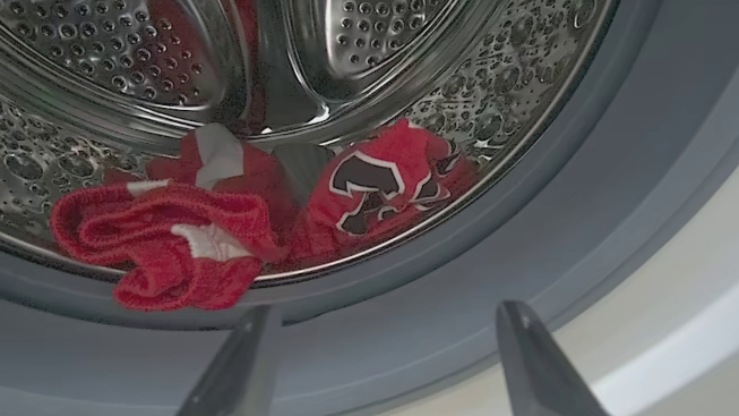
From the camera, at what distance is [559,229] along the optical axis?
20.9cm

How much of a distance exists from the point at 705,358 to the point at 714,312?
0.077 ft

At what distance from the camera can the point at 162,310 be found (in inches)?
9.55

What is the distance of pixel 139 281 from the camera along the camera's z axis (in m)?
0.238

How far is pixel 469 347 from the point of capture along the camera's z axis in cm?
23.0

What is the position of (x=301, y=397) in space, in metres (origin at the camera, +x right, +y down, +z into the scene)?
(-0.029, 0.083, 0.241)

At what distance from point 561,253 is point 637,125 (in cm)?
5.3

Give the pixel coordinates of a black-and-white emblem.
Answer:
(379, 187)

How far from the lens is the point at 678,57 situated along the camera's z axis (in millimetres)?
175

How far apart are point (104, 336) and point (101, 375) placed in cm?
1.6

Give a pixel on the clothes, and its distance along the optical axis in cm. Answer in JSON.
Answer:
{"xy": [171, 239], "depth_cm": 24.4}

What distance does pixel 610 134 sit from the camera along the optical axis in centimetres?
19.6

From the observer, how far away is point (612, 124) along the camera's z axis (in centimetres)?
19.6

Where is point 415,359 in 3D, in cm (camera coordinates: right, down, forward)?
(2.0, 6.4, 23.1)

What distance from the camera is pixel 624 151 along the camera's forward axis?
7.49 inches

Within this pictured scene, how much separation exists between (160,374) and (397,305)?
0.103 m
